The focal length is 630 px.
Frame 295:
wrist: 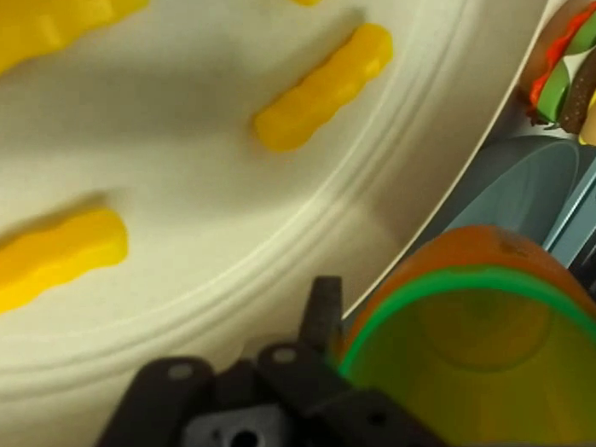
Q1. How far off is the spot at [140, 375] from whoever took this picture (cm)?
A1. About 11.5cm.

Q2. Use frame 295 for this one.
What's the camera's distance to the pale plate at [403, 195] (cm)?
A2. About 25.6cm.

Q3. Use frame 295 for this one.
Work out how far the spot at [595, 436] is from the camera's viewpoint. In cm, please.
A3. About 14.4cm.

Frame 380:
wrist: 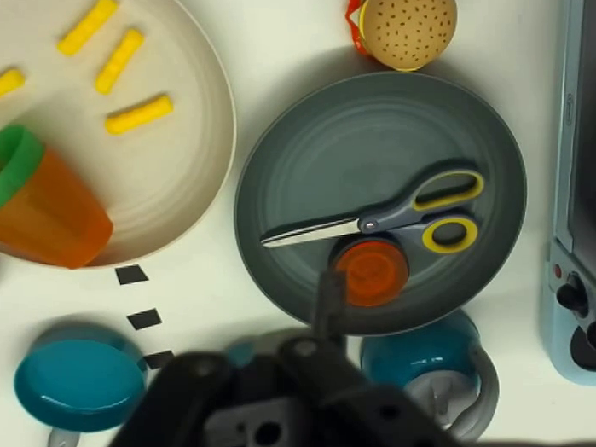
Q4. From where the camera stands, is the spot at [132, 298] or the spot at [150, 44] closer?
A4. The spot at [150, 44].

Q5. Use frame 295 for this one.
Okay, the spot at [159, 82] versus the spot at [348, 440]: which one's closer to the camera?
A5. The spot at [348, 440].

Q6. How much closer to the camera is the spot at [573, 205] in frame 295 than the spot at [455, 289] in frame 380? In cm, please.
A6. 13.2cm.

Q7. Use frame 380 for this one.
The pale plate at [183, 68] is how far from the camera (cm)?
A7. About 48.8cm.

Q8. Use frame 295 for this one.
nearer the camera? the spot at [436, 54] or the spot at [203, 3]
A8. The spot at [203, 3].

